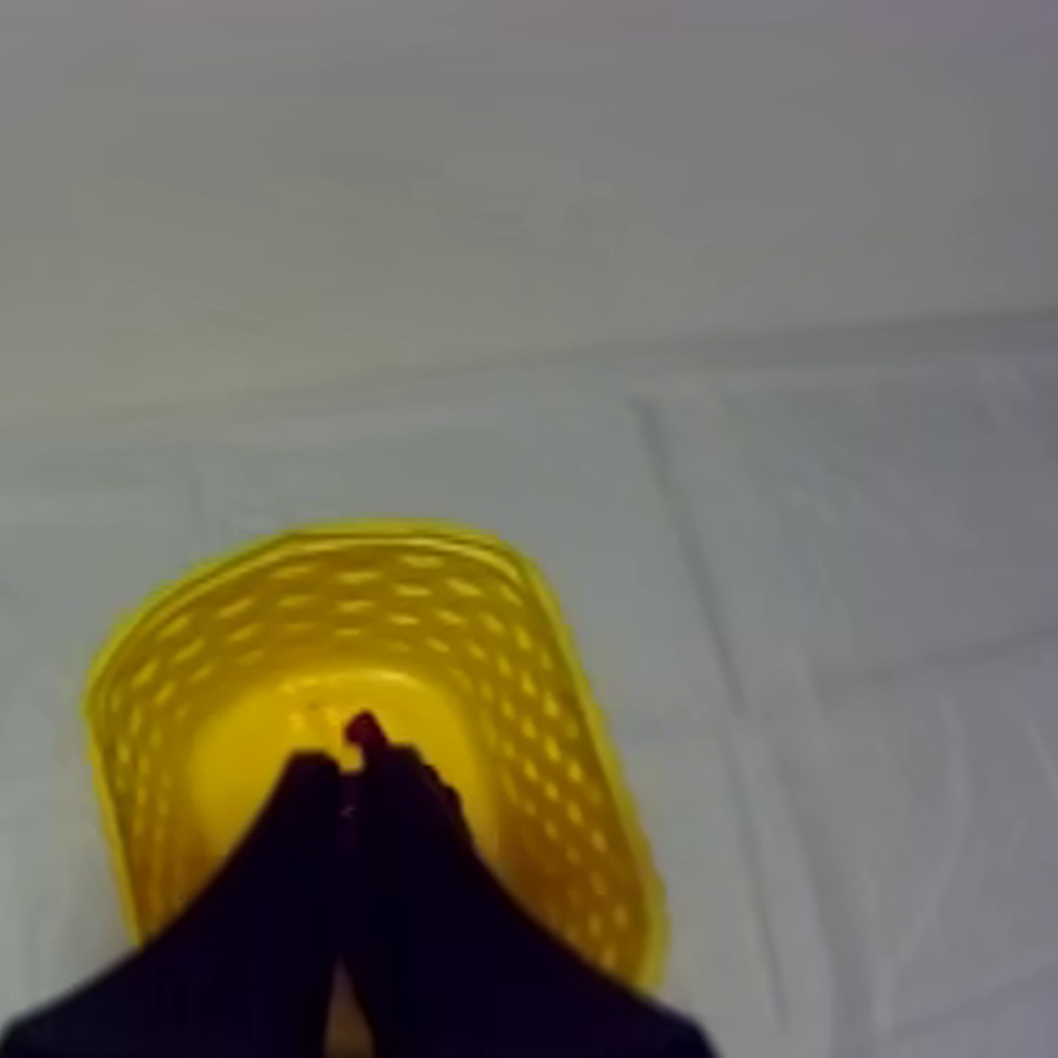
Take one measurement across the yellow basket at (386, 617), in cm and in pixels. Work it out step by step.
Physical size ~ 18.8 cm
Opposite edges: (85, 708), (614, 764)
Apparent size = sqrt((614 - 85)**2 + (764 - 708)**2) = 532 px
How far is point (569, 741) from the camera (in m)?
0.397
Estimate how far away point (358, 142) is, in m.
0.432
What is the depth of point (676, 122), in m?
0.449
